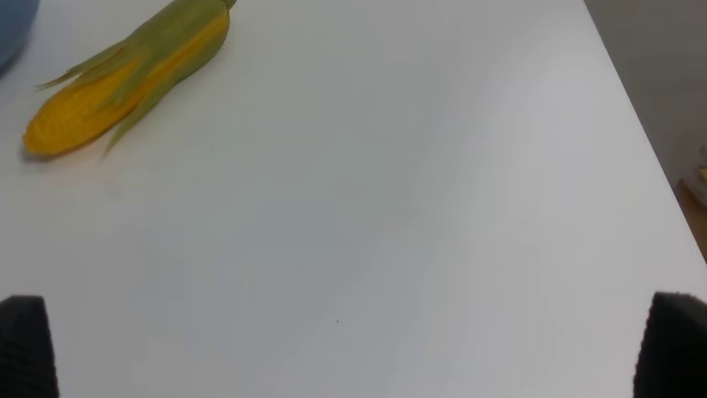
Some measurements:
How far is the fingertip position from the corn cob near (125, 81)?
A) 39 cm
B) 65 cm
Answer: A)
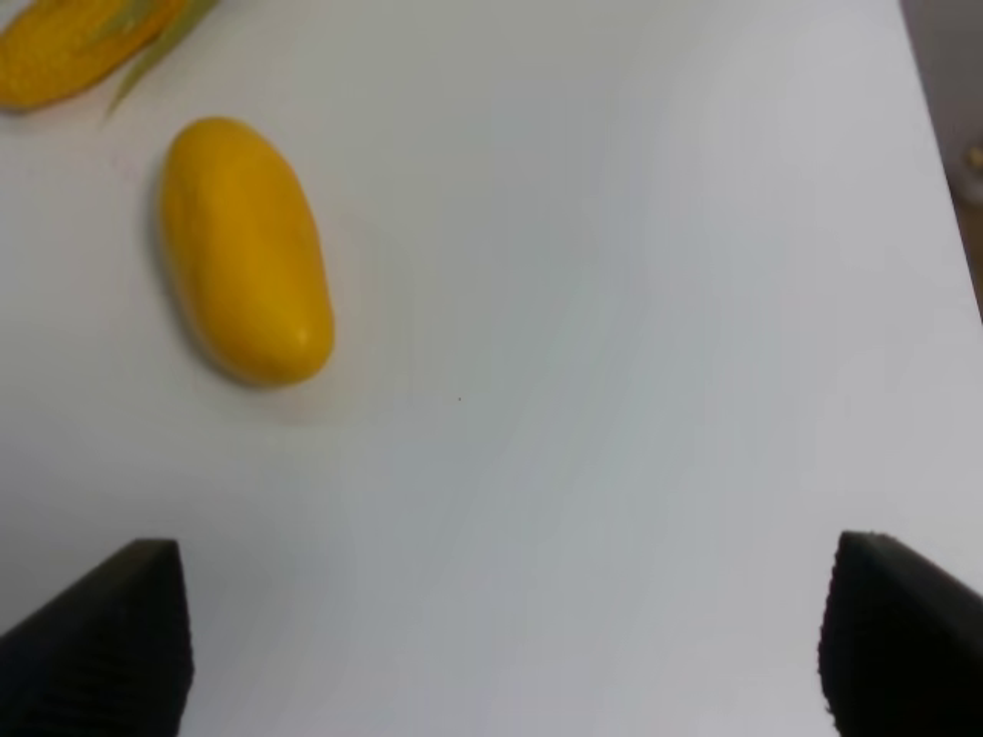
How far is the fingertip position from the mango near (243, 260)?
A) 24 cm
B) 15 cm
C) 10 cm
D) 37 cm
Answer: A)
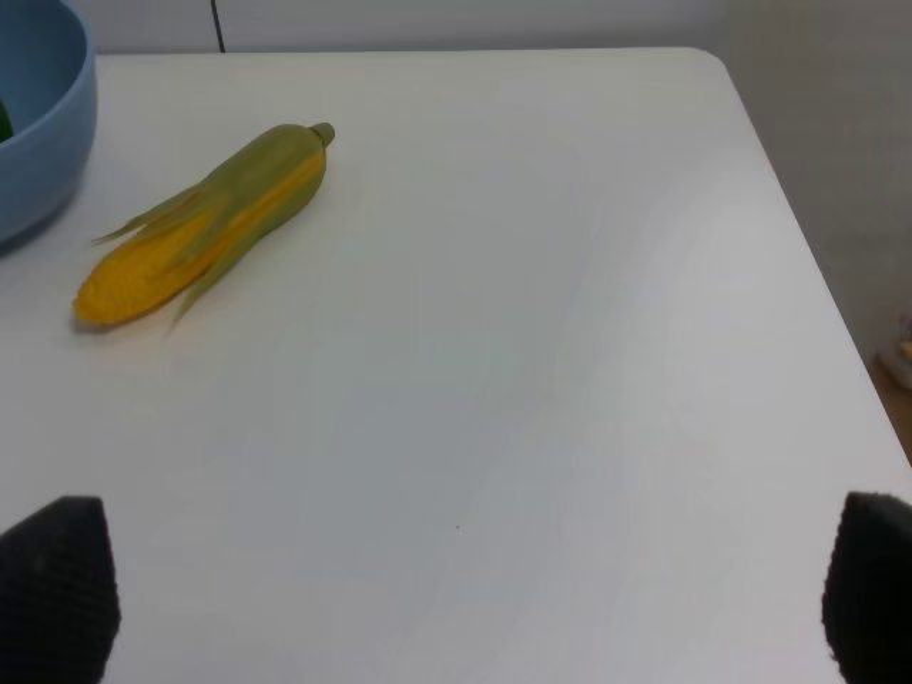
How far is the fingertip position from the light blue bowl near (46, 167)?
A) 11 cm
B) 18 cm
C) 42 cm
D) 27 cm
Answer: C)
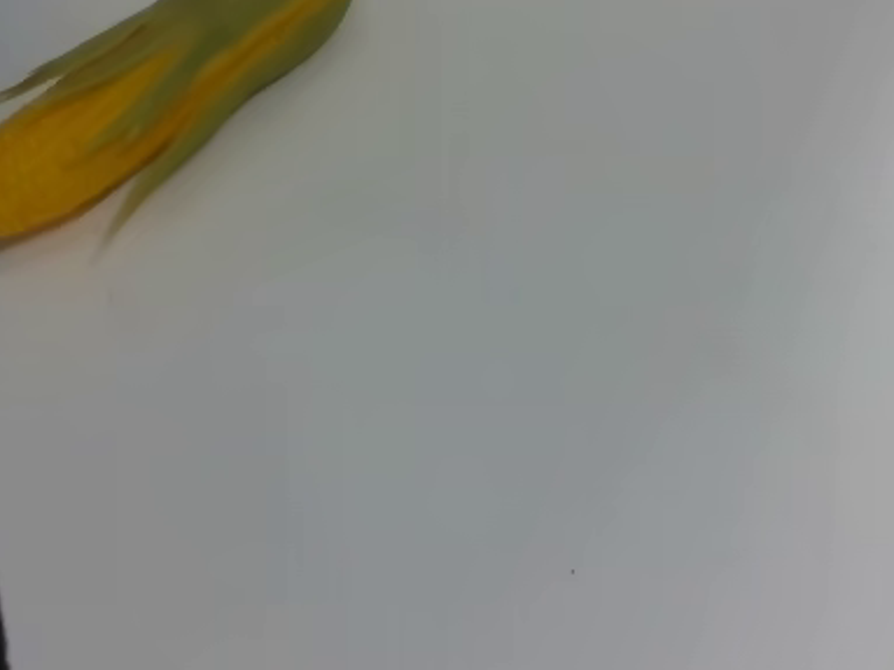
How far is the fingertip position from the corn cob near (148, 92)?
A) 39 cm
B) 26 cm
Answer: A)
